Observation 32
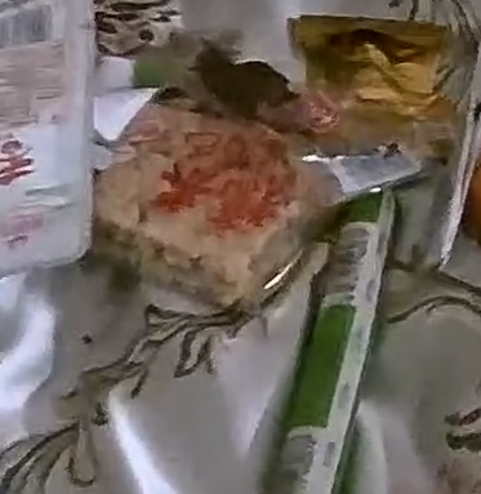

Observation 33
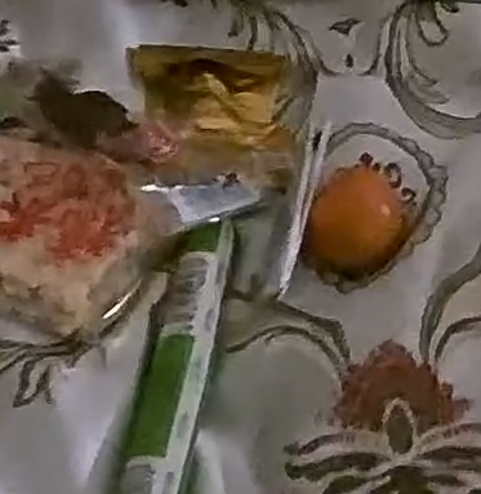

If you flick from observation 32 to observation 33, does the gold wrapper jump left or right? left
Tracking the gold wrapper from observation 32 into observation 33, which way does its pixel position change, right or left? left
